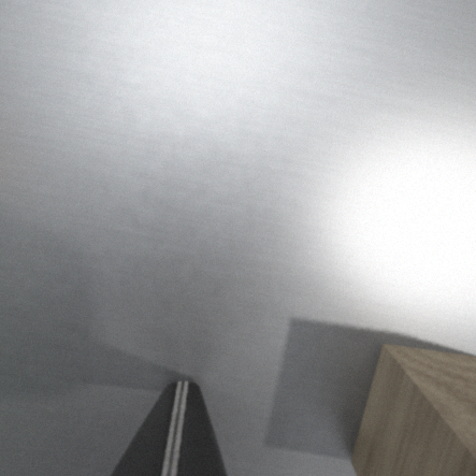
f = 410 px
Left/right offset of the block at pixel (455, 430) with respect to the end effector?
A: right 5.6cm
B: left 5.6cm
A
